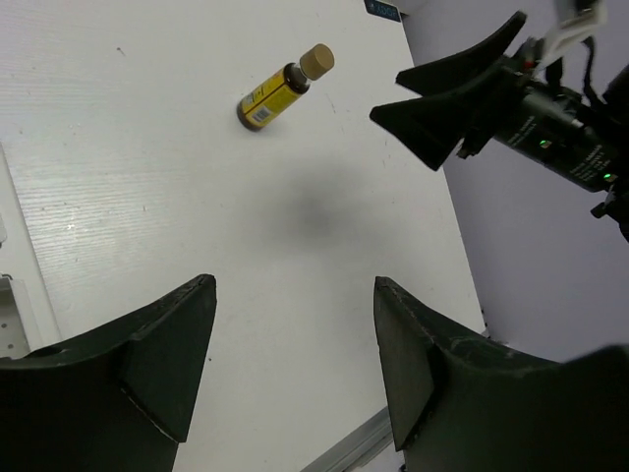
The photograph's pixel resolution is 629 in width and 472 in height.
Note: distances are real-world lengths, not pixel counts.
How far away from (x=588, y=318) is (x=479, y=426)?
2.718ft

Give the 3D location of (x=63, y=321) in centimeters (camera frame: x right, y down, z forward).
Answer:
(-22.1, 7.4, 34.7)

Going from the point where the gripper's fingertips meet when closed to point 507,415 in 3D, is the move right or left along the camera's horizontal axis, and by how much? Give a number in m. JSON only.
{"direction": "right", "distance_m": 0.033}

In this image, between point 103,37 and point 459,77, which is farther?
point 103,37

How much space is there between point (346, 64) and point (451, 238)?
388mm

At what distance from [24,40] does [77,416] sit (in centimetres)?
43.9

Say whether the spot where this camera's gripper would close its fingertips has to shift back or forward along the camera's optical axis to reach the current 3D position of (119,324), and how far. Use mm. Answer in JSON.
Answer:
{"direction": "back", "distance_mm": 55}

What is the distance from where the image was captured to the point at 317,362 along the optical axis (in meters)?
0.52

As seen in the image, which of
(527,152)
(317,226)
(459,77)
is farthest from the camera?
(317,226)

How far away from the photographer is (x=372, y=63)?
706mm

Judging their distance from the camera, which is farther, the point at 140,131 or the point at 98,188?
the point at 140,131

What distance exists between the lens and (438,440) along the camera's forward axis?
0.07 m

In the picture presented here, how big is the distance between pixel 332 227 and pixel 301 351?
0.18m

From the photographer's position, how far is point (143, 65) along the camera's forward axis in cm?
43.3

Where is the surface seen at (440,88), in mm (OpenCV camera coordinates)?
(136, -153, 390)

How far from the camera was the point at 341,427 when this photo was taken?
1.709 feet

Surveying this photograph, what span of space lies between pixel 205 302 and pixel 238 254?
337 mm

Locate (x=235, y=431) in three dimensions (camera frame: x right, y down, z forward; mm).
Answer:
(-80, 214, 429)

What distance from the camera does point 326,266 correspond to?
552 mm

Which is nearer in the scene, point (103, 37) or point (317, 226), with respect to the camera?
point (103, 37)

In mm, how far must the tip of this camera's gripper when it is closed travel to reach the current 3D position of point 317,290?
391

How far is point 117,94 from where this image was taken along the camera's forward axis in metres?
0.41

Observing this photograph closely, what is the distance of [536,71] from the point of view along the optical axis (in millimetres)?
285

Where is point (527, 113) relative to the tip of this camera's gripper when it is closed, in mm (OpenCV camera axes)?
(182, -118, 156)

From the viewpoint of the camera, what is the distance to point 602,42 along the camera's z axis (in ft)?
2.03

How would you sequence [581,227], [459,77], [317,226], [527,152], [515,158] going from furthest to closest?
[515,158] → [581,227] → [317,226] → [459,77] → [527,152]

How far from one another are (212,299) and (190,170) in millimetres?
334
